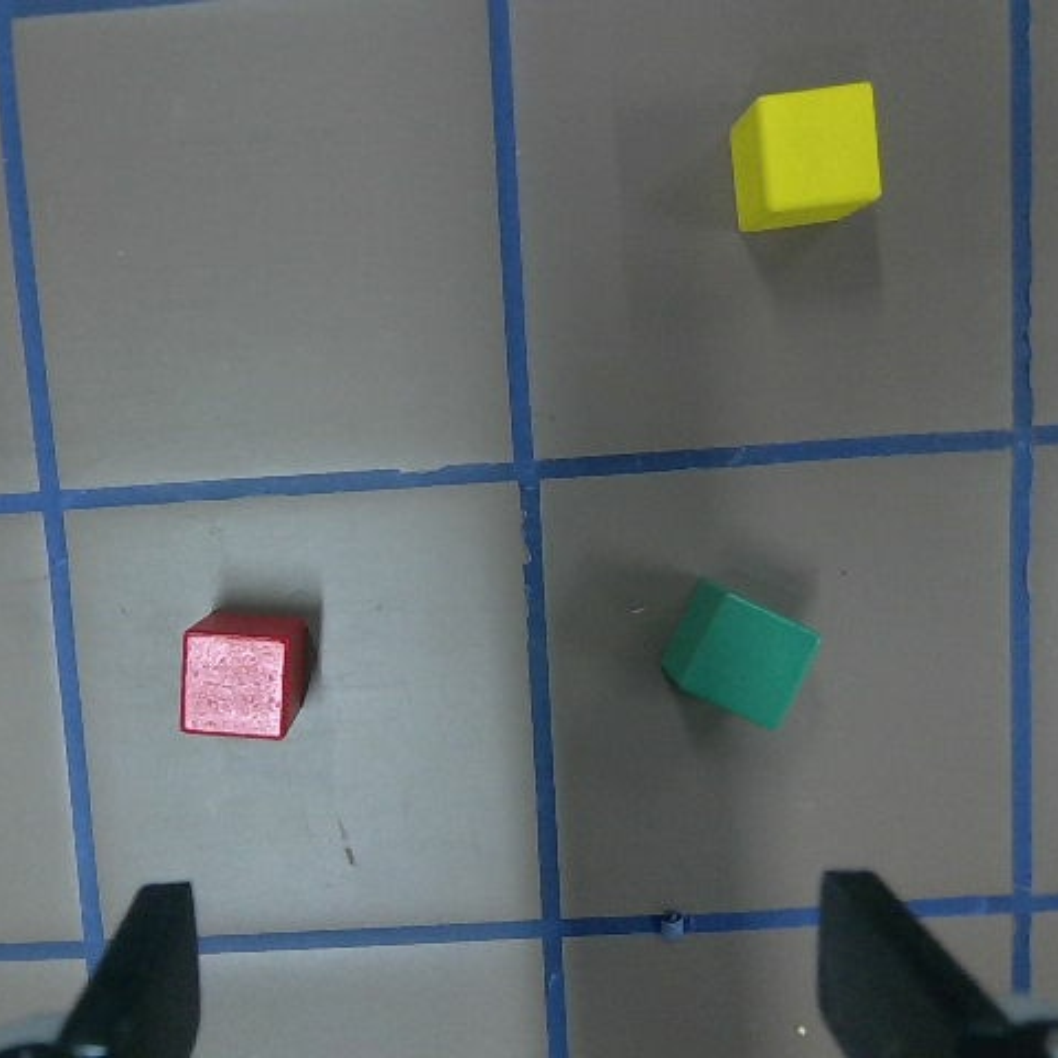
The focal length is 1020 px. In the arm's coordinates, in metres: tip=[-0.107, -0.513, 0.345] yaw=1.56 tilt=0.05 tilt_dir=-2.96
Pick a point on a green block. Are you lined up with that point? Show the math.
Green block: pixel (735, 655)
Spot straight below the gripper: (456, 596)
Error right in the image ≈ 0.126 m
Error up in the image ≈ -0.023 m
Image right, in the arm's axes = (cos(yaw), sin(yaw)) = (cos(1.56), sin(1.56)) = (0.011, 1.000)
Image up, in the arm's axes = (-sin(yaw), cos(yaw)) = (-1.000, 0.011)
Move = error right * image right + error up * image up = 0.126 * (0.011, 1.000) + (-0.023) * (-1.000, 0.011) = (0.024, 0.126) m
Goal = tip + move = (-0.107, -0.513) + (0.024, 0.126) = (-0.083, -0.387) m
Length of the move = sqrt(0.024^2 + 0.126^2) = 0.128 m
Lined up (within 0.02 m)? 0.128 >= 0.02, so no
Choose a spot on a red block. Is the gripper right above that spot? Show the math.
Red block: pixel (245, 660)
Spot straight below the gripper: (456, 596)
Error right in the image ≈ -0.099 m
Error up in the image ≈ -0.022 m
Image right, in the arm's axes = (cos(yaw), sin(yaw)) = (cos(1.56), sin(1.56)) = (0.011, 1.000)
Image up, in the arm's axes = (-sin(yaw), cos(yaw)) = (-1.000, 0.011)
Move = error right * image right + error up * image up = -0.099 * (0.011, 1.000) + (-0.022) * (-1.000, 0.011) = (0.021, -0.099) m
Goal = tip + move = (-0.107, -0.513) + (0.021, -0.099) = (-0.086, -0.612) m
Length of the move = sqrt(0.021^2 + (-0.099)^2) = 0.101 m
Lined up (within 0.02 m)? 0.101 >= 0.02, so no
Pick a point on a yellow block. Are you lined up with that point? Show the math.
Yellow block: pixel (803, 144)
Spot straight below the gripper: (456, 596)
Error right in the image ≈ 0.153 m
Error up in the image ≈ 0.204 m
Image right, in the arm's axes = (cos(yaw), sin(yaw)) = (cos(1.56), sin(1.56)) = (0.011, 1.000)
Image up, in the arm's axes = (-sin(yaw), cos(yaw)) = (-1.000, 0.011)
Move = error right * image right + error up * image up = 0.153 * (0.011, 1.000) + 0.204 * (-1.000, 0.011) = (-0.202, 0.155) m
Goal = tip + move = (-0.107, -0.513) + (-0.202, 0.155) = (-0.309, -0.358) m
Length of the move = sqrt((-0.202)^2 + 0.155^2) = 0.255 m
Lined up (within 0.02 m)? 0.255 >= 0.02, so no
